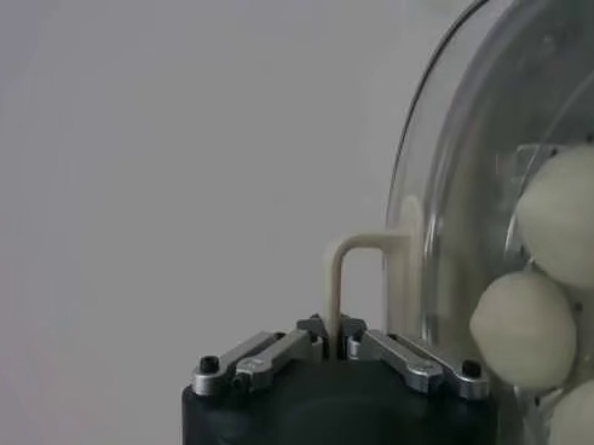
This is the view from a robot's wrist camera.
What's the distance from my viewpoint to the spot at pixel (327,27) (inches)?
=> It's roughly 19.5 in from the lens.
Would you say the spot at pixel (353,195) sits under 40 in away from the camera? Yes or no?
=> Yes
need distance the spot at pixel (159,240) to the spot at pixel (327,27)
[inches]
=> Approximately 13.2 in.
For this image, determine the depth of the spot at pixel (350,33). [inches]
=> Around 19.5 in.
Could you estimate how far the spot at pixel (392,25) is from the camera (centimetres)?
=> Roughly 49.9 cm.
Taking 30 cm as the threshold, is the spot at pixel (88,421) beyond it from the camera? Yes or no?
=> Yes
